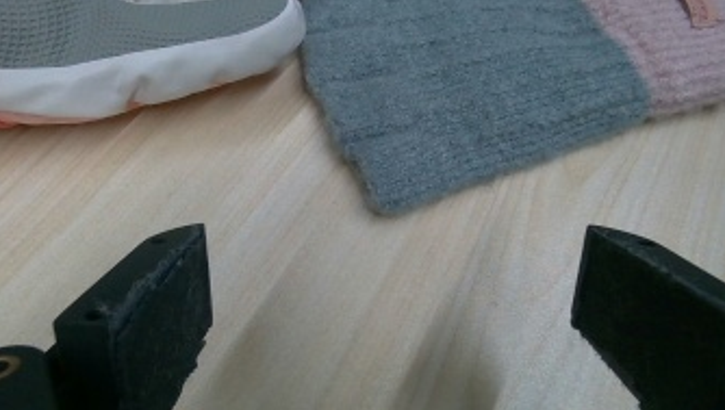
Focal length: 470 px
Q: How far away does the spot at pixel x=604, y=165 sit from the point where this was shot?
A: 6.1 inches
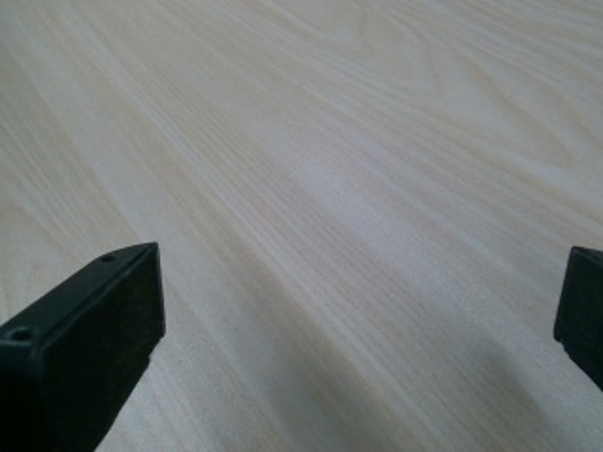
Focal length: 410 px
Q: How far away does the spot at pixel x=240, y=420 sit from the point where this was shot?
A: 4.6 inches
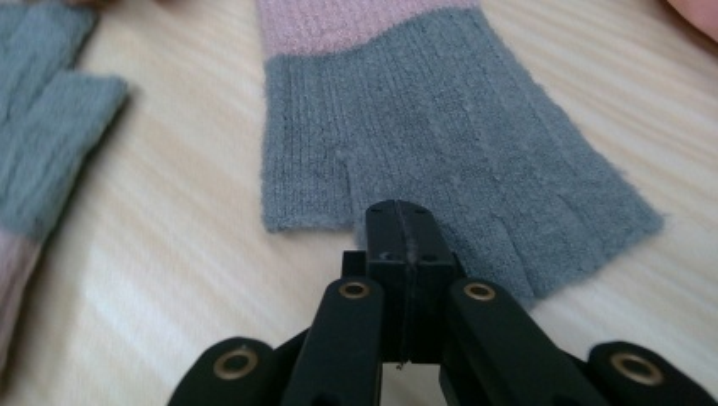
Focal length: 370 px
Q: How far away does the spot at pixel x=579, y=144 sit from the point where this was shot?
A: 5.1 inches
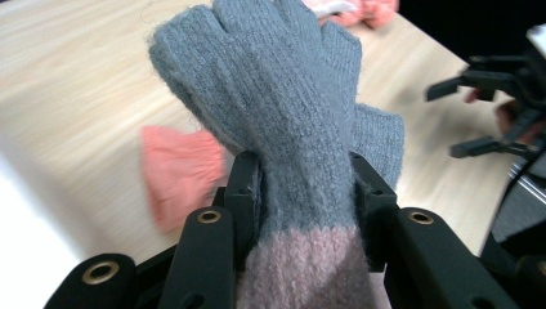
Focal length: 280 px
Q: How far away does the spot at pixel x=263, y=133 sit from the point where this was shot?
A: 3.5 inches
